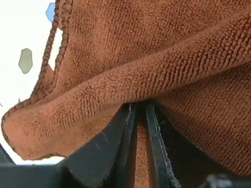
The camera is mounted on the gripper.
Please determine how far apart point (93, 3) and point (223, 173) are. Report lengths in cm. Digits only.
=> 9.5
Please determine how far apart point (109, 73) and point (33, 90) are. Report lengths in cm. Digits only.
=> 8.0
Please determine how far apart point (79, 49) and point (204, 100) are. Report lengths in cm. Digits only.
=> 6.5
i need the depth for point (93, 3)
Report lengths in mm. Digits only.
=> 143
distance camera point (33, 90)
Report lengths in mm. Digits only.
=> 202
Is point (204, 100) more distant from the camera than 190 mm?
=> no
